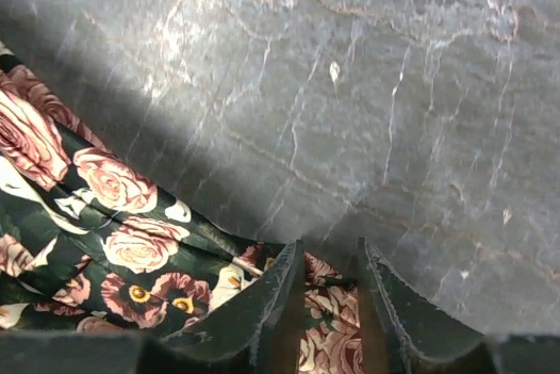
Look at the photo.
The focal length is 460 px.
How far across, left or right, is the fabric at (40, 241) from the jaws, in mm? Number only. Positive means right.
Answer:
-89
